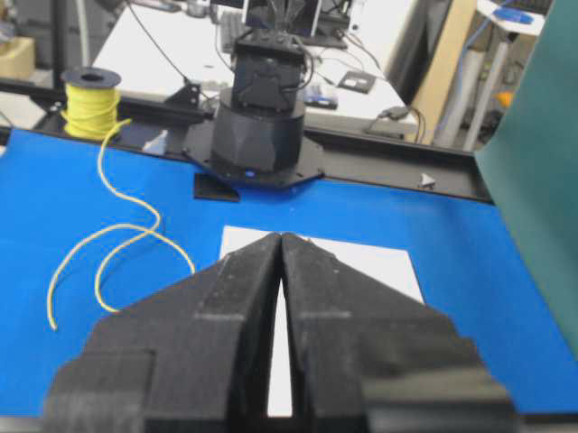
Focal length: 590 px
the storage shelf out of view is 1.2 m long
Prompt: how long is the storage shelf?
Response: the storage shelf is 1.2 m long.

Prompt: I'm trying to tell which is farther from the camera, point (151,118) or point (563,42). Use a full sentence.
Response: Of point (151,118) and point (563,42), the one with the larger depth is point (151,118).

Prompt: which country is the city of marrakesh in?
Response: morocco

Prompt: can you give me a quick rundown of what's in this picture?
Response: a dark gripper reaches in from the bottom over a blue work surface with a white sheet or panel on it. there's a spool with a loose strand trailing across the left side, and the black base of what looks like a robot arm stands at the back. behind that is a cluttered white table with cables and small items.

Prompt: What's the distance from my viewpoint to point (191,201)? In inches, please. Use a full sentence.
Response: From the look of it, point (191,201) is 26.7 inches from the camera.

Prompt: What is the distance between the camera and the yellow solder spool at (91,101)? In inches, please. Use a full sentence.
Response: The scene depth at the yellow solder spool at (91,101) is 28.7 inches.

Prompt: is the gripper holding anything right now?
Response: no, it looks empty

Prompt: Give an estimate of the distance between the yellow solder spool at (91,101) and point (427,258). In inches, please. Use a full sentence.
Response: The vector from the yellow solder spool at (91,101) to point (427,258) has a length of 17.7 inches.

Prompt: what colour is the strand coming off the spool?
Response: yellow

